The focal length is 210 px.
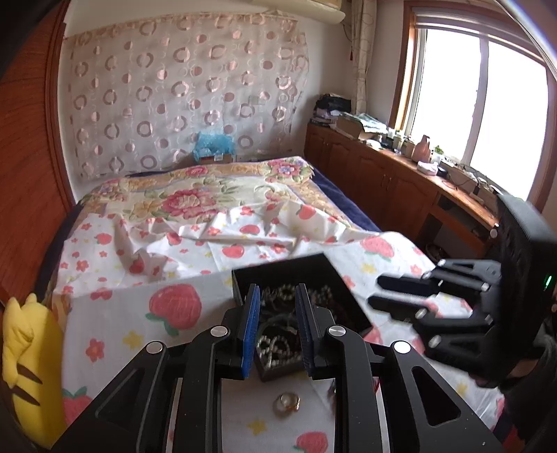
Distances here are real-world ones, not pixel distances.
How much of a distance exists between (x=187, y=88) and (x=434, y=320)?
2.022 meters

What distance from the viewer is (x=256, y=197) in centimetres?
105.4

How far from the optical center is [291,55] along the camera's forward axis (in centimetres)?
147.0

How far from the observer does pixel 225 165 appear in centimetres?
127.4

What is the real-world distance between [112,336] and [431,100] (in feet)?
7.545

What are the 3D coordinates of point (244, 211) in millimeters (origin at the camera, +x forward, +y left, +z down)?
(940, 149, -112)

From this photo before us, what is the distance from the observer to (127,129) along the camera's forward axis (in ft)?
4.357

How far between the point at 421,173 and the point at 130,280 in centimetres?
159.2

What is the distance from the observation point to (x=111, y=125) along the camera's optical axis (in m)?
1.226

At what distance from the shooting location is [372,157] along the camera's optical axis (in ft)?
4.698

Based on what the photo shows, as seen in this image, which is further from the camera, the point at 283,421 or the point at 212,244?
the point at 212,244

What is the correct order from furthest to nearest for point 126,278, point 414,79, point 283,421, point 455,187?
point 414,79 > point 455,187 > point 126,278 > point 283,421

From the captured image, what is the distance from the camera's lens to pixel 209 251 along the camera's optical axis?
710 mm

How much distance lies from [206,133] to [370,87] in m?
1.666

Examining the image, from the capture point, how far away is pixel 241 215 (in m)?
0.910

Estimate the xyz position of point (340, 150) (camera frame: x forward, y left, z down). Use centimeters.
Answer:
(173.1, -54.9, -76.2)

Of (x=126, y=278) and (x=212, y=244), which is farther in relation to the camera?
(x=212, y=244)
